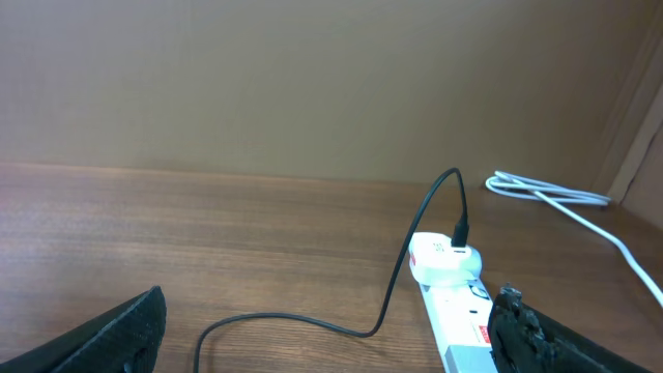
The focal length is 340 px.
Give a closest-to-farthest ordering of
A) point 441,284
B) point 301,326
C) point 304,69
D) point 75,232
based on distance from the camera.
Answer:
1. point 301,326
2. point 441,284
3. point 75,232
4. point 304,69

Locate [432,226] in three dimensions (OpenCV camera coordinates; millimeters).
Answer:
(158, 61, 508)

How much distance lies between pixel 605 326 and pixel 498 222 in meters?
0.21

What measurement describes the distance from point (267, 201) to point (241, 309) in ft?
0.76

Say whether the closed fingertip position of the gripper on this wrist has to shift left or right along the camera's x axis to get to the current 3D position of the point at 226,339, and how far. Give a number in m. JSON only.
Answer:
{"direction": "left", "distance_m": 0.092}

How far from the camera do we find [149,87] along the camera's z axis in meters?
0.57

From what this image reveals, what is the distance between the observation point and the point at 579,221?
0.54 m

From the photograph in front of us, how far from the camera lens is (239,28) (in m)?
0.53

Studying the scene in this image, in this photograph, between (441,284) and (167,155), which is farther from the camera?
(167,155)

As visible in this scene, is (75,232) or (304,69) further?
(304,69)

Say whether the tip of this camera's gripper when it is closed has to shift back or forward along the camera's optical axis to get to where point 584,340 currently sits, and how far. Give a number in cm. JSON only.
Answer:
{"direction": "back", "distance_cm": 2.8}

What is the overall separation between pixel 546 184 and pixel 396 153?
0.29 meters

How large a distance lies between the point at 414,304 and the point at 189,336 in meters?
0.23

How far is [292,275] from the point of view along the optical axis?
0.39 metres

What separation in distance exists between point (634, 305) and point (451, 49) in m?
0.42

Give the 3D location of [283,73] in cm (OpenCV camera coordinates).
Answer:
(-7.5, -19.0, 56.4)

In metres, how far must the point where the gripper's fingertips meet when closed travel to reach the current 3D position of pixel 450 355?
0.24

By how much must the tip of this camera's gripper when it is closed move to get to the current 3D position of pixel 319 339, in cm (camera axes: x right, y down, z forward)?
(-0.8, 10.7, 21.5)

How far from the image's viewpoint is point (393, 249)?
0.45 meters

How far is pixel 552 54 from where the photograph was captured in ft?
1.81

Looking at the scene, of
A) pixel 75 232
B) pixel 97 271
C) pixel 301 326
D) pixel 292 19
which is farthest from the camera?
pixel 292 19

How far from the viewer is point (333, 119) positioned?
0.60 meters

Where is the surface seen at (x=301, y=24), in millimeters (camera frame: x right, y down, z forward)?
(-41, -257, 532)

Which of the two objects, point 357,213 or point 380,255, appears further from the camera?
point 357,213

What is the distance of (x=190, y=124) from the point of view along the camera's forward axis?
60.2cm

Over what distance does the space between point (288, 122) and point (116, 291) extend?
369 millimetres

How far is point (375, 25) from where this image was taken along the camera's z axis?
20.94 inches
